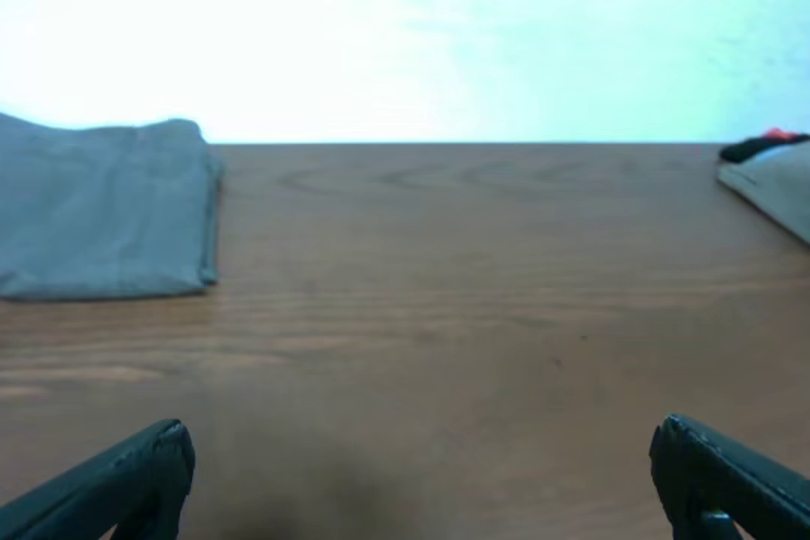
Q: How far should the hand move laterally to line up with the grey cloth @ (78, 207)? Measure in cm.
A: 26.1 centimeters left
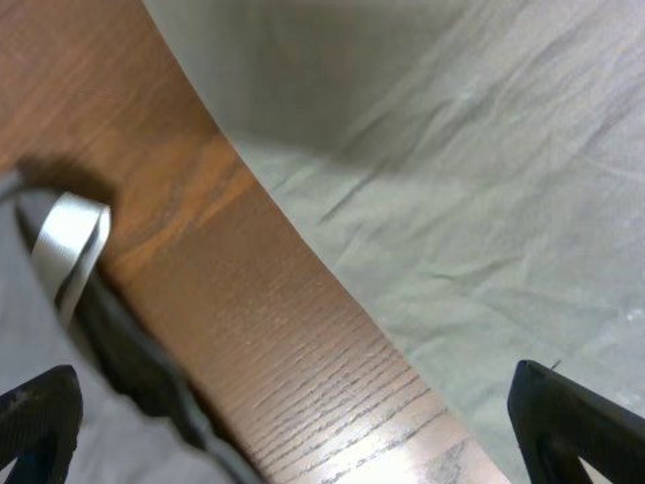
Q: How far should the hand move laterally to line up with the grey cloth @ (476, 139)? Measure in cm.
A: 8.8 centimeters right
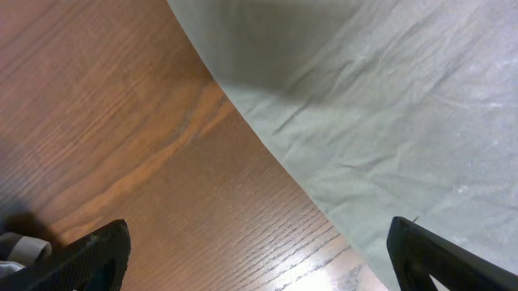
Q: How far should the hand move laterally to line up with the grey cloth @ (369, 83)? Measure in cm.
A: 8.9 centimeters right
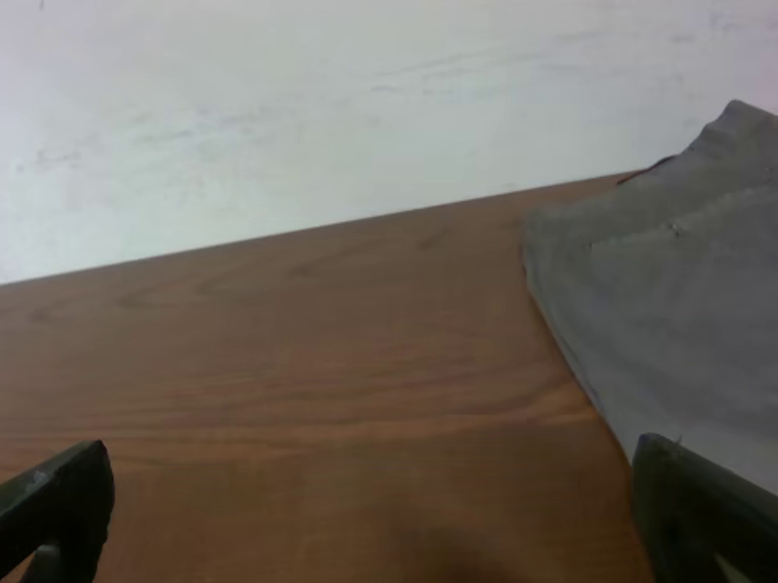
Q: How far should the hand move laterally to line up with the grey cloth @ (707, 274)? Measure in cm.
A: 22.0 centimeters right
